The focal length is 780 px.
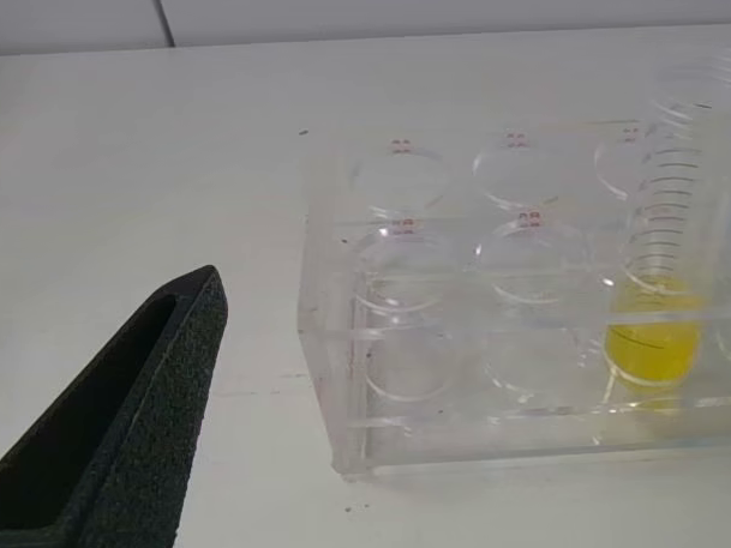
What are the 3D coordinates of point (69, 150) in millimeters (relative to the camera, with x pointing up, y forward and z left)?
(57, 386, 136)

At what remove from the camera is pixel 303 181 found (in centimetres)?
35.6

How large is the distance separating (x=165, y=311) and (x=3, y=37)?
0.393 metres

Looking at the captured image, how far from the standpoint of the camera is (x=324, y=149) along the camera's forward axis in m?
0.370

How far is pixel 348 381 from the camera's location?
0.903 feet

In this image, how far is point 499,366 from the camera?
27.0cm

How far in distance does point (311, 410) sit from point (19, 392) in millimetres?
106

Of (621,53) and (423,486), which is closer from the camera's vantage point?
(423,486)

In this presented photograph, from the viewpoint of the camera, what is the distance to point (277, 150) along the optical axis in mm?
372

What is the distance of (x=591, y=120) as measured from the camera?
36.7cm

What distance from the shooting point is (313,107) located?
0.392 meters

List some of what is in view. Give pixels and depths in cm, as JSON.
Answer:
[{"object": "rack", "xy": [337, 392], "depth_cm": 27.3}]

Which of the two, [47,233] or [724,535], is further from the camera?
[47,233]

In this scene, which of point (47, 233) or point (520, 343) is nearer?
point (520, 343)

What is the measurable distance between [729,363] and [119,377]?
21.6 cm

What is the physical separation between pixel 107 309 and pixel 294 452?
10.3cm

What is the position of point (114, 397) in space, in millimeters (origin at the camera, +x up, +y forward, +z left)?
(-14, 92, 28)

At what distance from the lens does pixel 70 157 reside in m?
0.382
